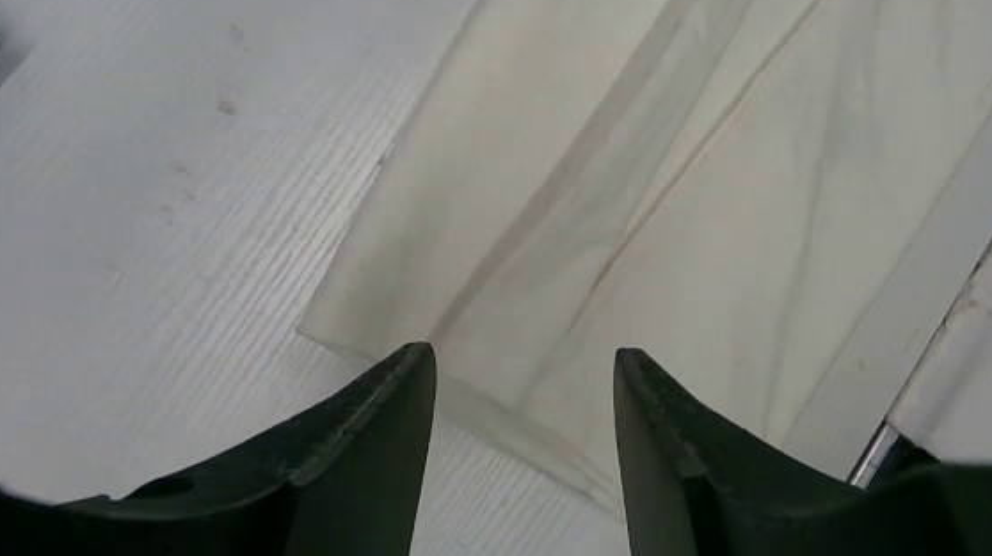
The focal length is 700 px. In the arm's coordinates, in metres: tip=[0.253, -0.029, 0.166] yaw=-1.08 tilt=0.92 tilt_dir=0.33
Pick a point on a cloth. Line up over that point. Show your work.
Cloth: pixel (731, 59)
Going straight down, the gripper lands at: (465, 330)
Gap right in the image ≈ 0.120 m
Gap up in the image ≈ 0.124 m
Image right, in the arm's axes = (cos(yaw), sin(yaw)) = (cos(-1.08), sin(-1.08)) = (0.471, -0.882)
Image up, in the arm's axes = (-sin(yaw), cos(yaw)) = (0.882, 0.471)
Move = gap right × image right + gap up × image up = 0.120 × (0.471, -0.882) + 0.124 × (0.882, 0.471) = (0.166, -0.047) m
Target = tip + move = (0.253, -0.029) + (0.166, -0.047) = (0.419, -0.076) m
Length of the move = √(0.166² + (-0.047)²) = 0.173 m
Lined up already (within 0.02 m)? 0.173 ≥ 0.02, so no
